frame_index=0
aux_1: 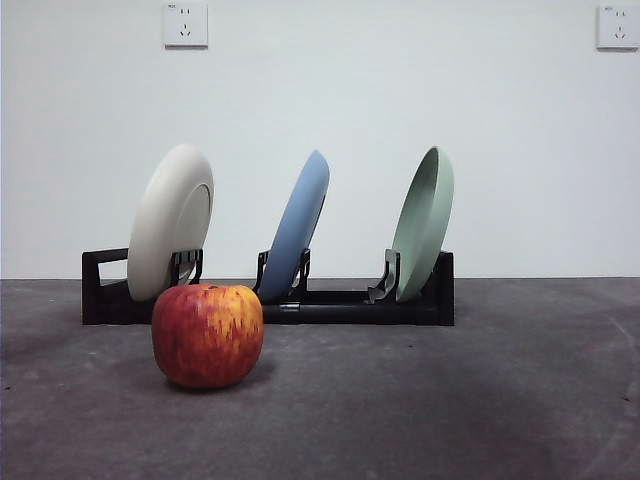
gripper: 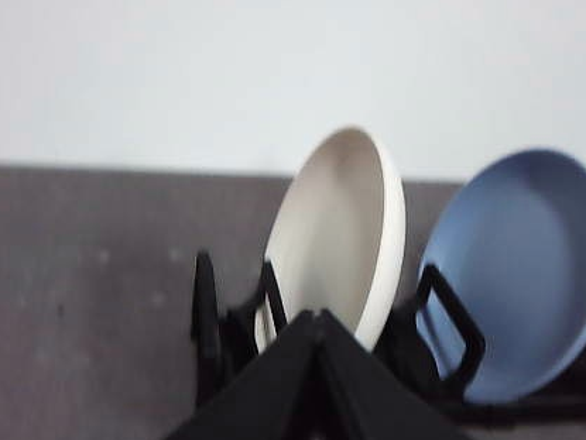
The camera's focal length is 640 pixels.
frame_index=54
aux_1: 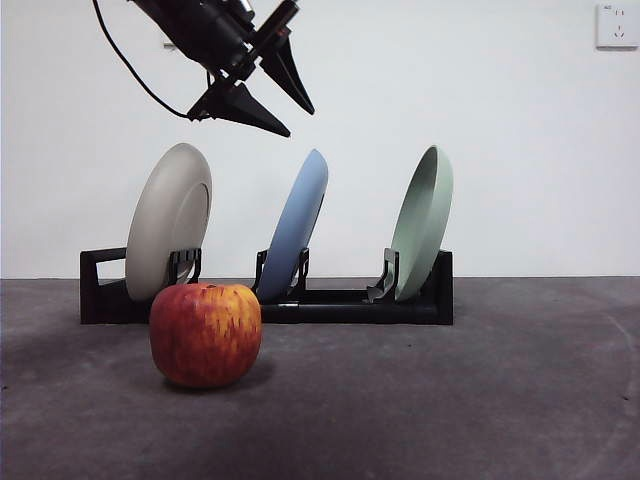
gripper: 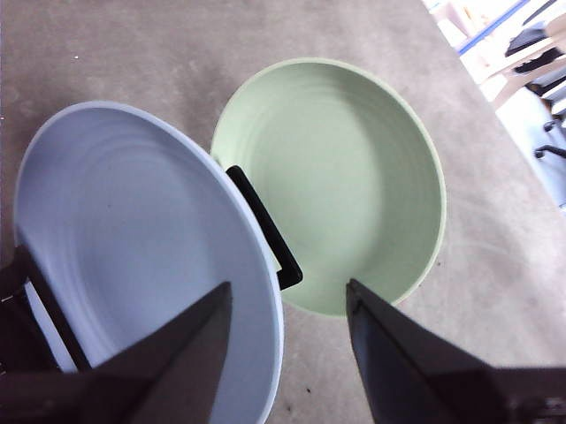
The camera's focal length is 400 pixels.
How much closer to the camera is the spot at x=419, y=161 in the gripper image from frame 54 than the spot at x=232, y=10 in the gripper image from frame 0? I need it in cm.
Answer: 42.5 centimeters
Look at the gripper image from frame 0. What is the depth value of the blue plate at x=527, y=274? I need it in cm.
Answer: 48.4 centimeters
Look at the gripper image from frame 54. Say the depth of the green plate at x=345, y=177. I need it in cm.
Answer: 31.1 centimeters
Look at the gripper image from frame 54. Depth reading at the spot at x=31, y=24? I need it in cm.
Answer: 35.7 centimeters
